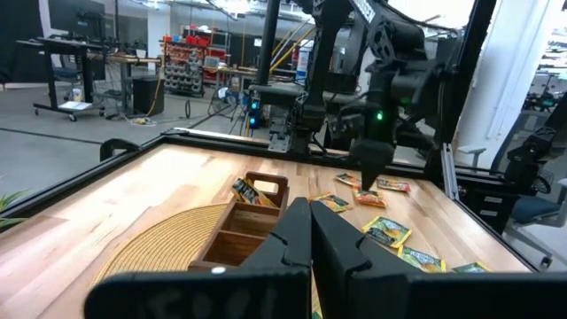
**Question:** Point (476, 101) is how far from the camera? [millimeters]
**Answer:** approximately 3525mm

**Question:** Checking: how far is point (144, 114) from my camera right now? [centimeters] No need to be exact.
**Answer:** approximately 324cm

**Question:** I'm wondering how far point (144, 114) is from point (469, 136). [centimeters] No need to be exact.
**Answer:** approximately 394cm

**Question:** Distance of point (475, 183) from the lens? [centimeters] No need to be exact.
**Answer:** approximately 97cm

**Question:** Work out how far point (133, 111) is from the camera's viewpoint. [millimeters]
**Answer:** approximately 3213mm

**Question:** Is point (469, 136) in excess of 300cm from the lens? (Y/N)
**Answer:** Y

